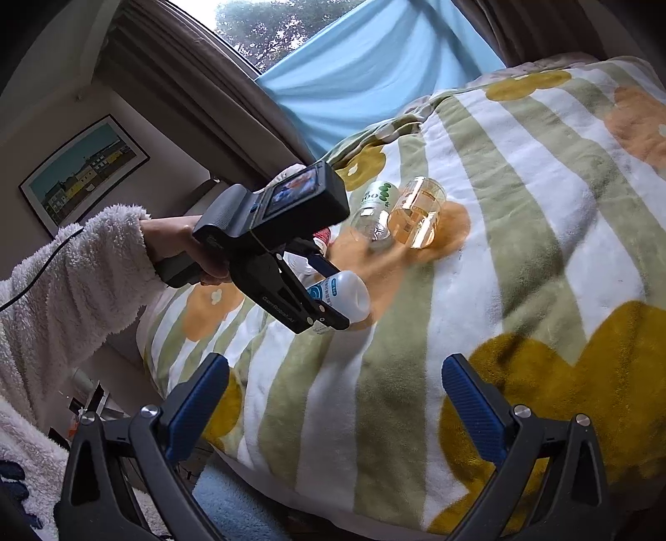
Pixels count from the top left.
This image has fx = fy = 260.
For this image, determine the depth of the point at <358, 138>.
28.6in
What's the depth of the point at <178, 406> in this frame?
2.8in
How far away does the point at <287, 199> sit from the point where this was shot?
5.2in
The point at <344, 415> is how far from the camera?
8.8in
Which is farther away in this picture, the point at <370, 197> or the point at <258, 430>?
the point at <370, 197>
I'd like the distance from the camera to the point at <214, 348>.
20.7in
